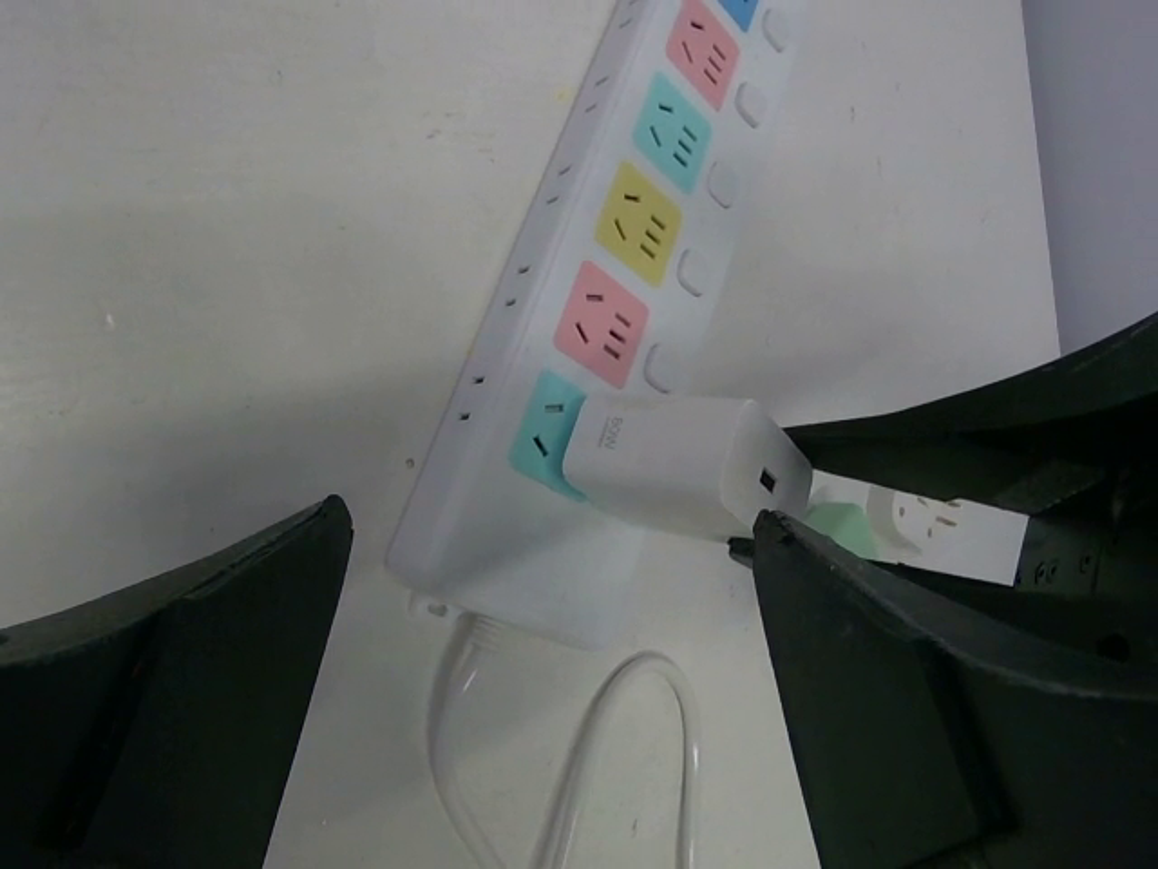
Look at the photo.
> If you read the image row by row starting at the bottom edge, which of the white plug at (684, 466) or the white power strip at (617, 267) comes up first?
The white plug.
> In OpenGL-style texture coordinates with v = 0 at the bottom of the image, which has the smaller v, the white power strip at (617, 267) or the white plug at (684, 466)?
The white plug.
